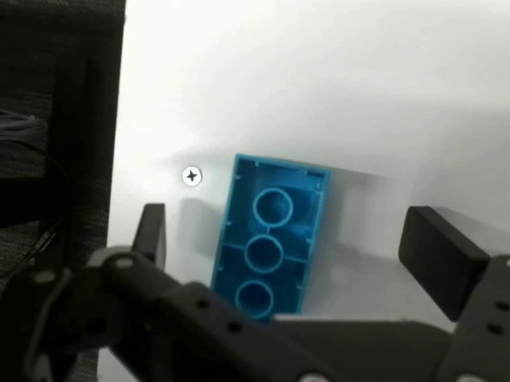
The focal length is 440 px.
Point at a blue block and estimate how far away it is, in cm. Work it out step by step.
Position in the image: (278, 188)
Endpoints: (221, 229), (313, 248)
Size in pixels = sqrt((313 - 221)^2 + (248 - 229)^2) = 94 px
Physical size: about 3.3 cm
Distance from the camera = focal length * physical size / size in pixels = 440 * 3.3 / 94 = 15.4 cm
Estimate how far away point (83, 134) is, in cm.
101.3
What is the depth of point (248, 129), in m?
0.17
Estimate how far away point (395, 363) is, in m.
0.08
